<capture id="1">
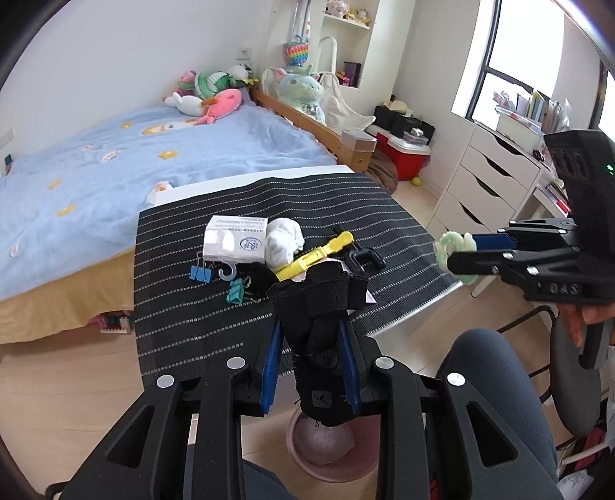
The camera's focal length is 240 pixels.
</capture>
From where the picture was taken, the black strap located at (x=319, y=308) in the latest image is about 10.1 cm away.
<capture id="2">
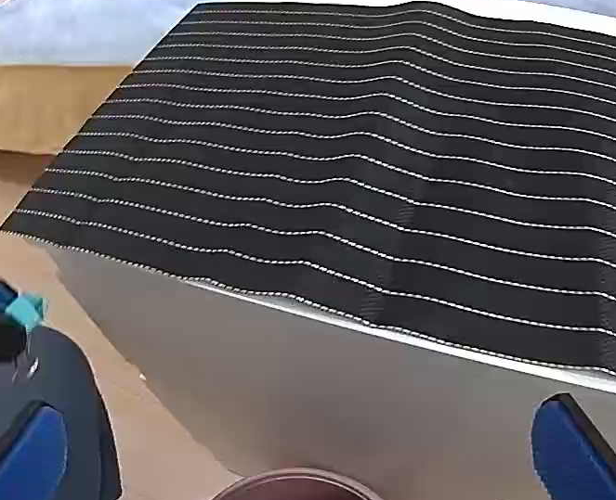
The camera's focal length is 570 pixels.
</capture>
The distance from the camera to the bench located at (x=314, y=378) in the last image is 34.0 cm.
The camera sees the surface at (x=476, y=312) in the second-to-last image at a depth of 89.1 cm.
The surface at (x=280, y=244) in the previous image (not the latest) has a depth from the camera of 23.6 cm.
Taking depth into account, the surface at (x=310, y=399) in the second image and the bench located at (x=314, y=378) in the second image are 4.1 cm apart.
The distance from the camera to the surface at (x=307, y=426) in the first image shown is 50.2 cm.
